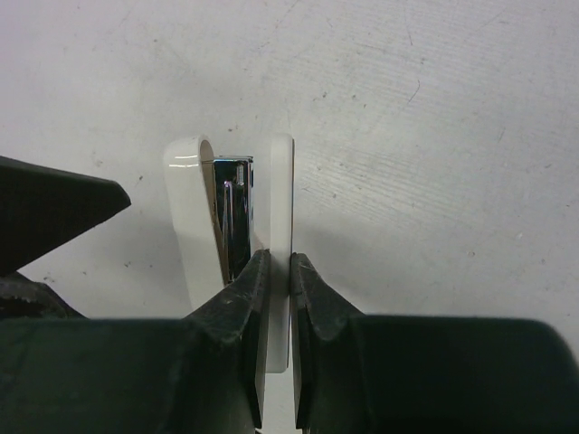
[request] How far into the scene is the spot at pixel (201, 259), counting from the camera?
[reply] Roughly 5.6 in.
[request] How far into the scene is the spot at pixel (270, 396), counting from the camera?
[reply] Roughly 10.9 in.
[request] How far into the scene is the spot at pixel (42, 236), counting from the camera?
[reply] Roughly 6.4 in.
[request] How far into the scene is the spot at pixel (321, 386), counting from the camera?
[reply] Roughly 2.2 in.
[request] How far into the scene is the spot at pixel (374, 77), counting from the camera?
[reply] Roughly 10.9 in.
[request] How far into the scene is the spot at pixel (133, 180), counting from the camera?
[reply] Roughly 13.1 in.
